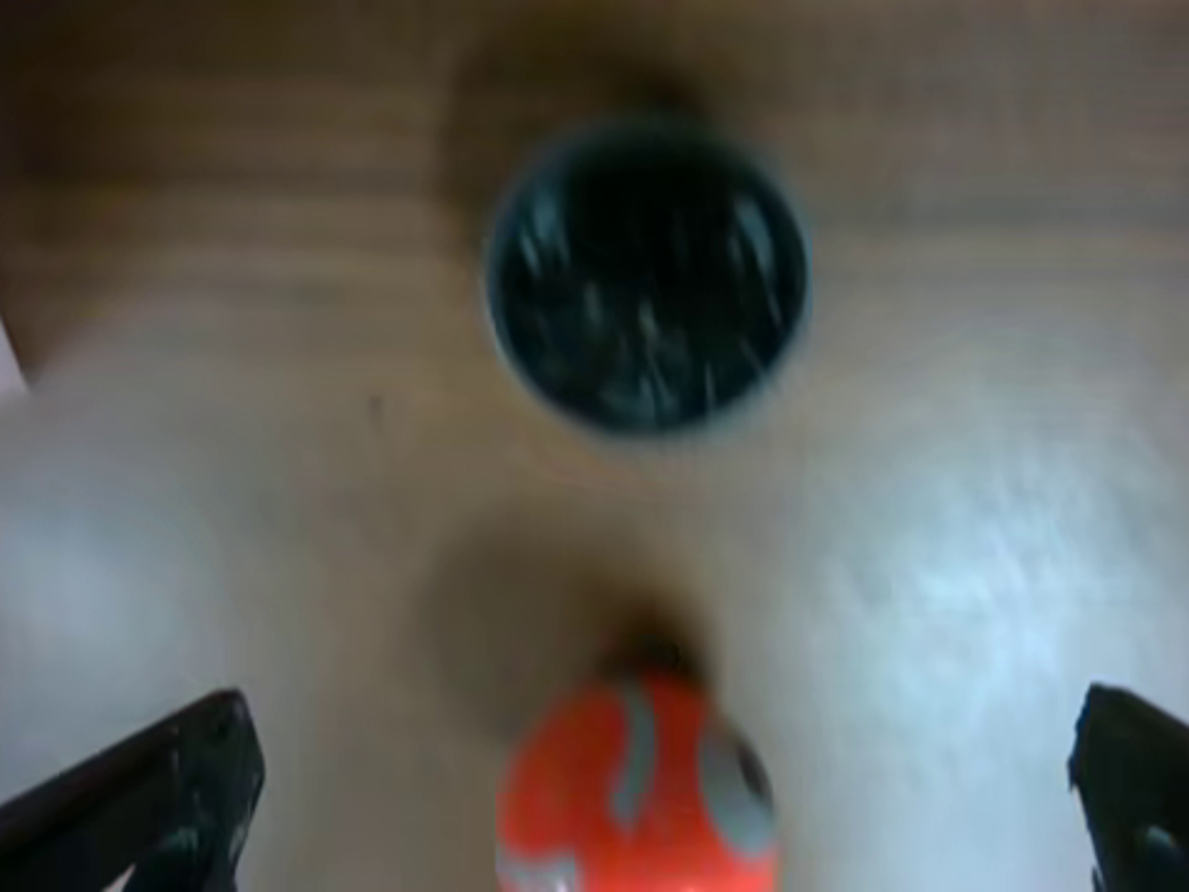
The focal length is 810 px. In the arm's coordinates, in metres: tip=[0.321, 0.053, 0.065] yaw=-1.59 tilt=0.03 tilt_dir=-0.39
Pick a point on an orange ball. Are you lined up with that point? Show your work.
Orange ball: at (635, 796)
Spot straight below the gripper: (645, 467)
Offset right in the picture ≈ -0.002 m
Offset up in the picture ≈ -0.046 m
Picture right, in the arm's axes = (cos(yaw), sin(yaw)) = (cos(-1.59), sin(-1.59)) = (-0.019, -1.000)
Picture up, in the arm's axes = (-sin(yaw), cos(yaw)) = (1.000, -0.019)
Move = offset right · picture right + offset up · picture up = -0.002 · (-0.019, -1.000) + (-0.046) · (1.000, -0.019) = (-0.046, 0.003) m
Target = tip + move = (0.321, 0.053) + (-0.046, 0.003) = (0.275, 0.056) m
Length of the move = √((-0.046)² + 0.003²) = 0.046 m
Lined up (within 0.02 m)? 0.046 ≥ 0.02, so no
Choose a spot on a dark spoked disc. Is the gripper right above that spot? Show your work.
Dark spoked disc: at (645, 249)
Spot straight below the gripper: (645, 467)
Offset right in the picture ≈ -0.001 m
Offset up in the picture ≈ 0.048 m
Picture right, in the arm's axes = (cos(yaw), sin(yaw)) = (cos(-1.59), sin(-1.59)) = (-0.019, -1.000)
Picture up, in the arm's axes = (-sin(yaw), cos(yaw)) = (1.000, -0.019)
Move = offset right · picture right + offset up · picture up = -0.001 · (-0.019, -1.000) + 0.048 · (1.000, -0.019) = (0.048, 0.000) m
Target = tip + move = (0.321, 0.053) + (0.048, 0.000) = (0.369, 0.053) m
Length of the move = √(0.048² + 0.000²) = 0.048 m
Lined up (within 0.02 m)? 0.048 ≥ 0.02, so no
